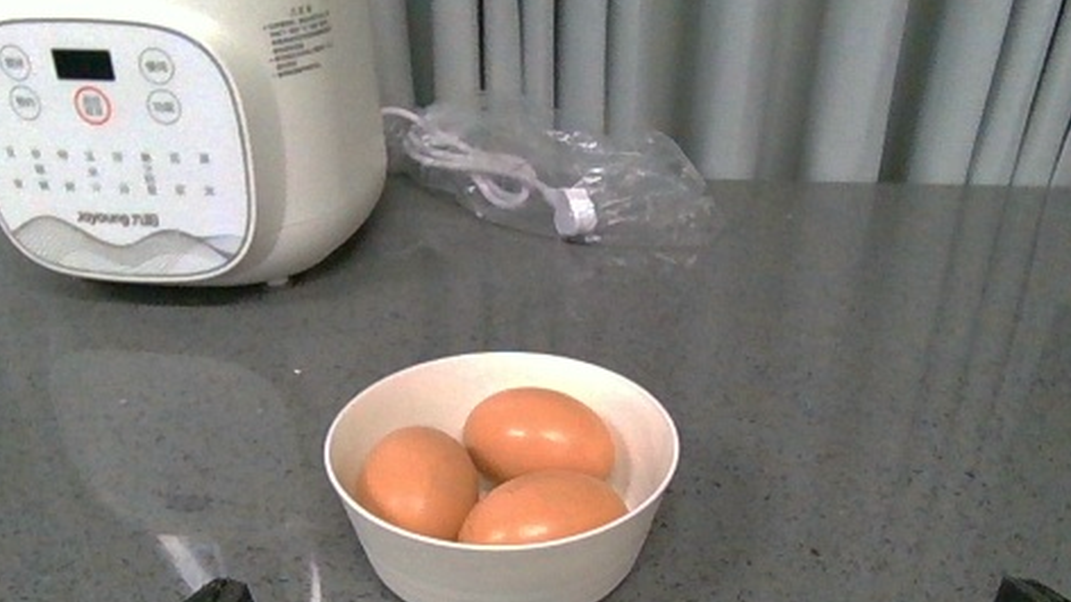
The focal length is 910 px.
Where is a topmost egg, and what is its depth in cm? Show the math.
Pixel: (534, 432)
Endpoints: (463, 436), (611, 432)
Size in pixels = √((611 - 463)² + (436 - 432)²) = 148 px
Physical size ≈ 5.5 cm
Distance from the camera = focal length · physical size / size in pixels = 910 · 5.5 / 148 = 33.8 cm
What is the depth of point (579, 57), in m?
0.68
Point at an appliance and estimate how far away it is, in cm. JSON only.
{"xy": [169, 85], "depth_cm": 43.2}
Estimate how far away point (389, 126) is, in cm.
70.0
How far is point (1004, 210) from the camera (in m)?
0.66
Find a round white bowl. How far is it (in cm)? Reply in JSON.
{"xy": [502, 584], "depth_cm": 27.2}
